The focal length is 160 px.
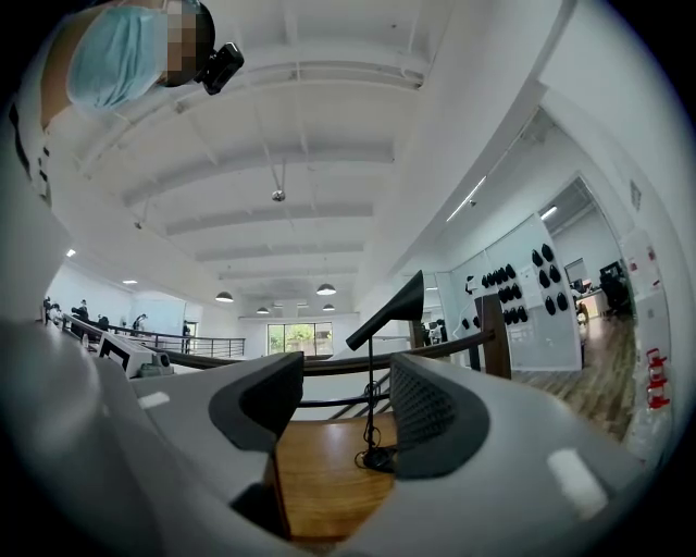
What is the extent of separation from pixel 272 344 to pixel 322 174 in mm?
7059

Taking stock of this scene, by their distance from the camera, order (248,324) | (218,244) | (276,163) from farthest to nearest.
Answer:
(248,324) → (218,244) → (276,163)

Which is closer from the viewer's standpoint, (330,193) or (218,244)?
(330,193)

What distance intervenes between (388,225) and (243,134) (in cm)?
285.6

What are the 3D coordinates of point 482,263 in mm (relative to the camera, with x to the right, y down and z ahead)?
(2920, -186, 2863)

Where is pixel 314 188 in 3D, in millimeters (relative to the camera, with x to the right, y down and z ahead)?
(-563, -1663, 3038)

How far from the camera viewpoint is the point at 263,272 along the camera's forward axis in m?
5.824

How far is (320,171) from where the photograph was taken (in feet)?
8.679

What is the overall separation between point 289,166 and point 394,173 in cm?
174.4

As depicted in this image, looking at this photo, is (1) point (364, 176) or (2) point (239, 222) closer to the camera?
(1) point (364, 176)

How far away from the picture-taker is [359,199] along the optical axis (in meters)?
3.430

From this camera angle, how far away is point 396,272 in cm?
320.8

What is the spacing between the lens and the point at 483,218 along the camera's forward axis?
2695 mm

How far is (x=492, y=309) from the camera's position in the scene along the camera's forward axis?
1.025 meters

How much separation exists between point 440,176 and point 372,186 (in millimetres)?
1931

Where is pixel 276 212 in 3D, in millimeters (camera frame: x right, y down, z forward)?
(-1550, -1400, 3575)

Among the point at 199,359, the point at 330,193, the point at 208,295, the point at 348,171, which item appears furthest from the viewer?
the point at 208,295

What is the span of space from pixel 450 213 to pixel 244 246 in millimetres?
5119

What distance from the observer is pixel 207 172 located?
2.102 meters

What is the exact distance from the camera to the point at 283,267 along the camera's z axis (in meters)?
5.649

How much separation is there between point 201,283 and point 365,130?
22.340 ft

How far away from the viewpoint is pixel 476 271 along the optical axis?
9.896ft
